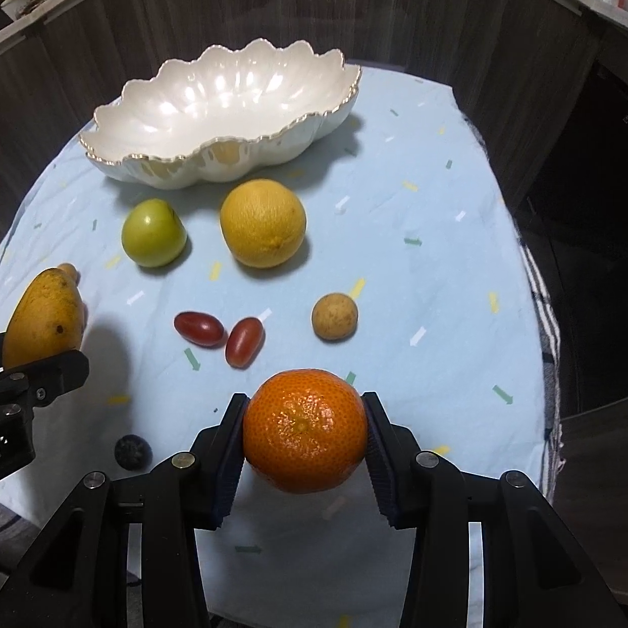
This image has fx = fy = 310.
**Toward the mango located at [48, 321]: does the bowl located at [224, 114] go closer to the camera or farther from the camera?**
closer

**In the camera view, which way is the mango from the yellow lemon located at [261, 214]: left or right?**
left

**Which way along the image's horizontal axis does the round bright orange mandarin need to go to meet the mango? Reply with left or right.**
left

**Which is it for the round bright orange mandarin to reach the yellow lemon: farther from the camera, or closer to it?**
farther

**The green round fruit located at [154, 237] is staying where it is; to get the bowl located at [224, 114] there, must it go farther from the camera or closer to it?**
closer

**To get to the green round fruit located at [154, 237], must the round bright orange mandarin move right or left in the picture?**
left

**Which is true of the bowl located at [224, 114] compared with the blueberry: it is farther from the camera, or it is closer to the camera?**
farther

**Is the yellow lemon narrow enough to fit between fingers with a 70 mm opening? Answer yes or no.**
Yes

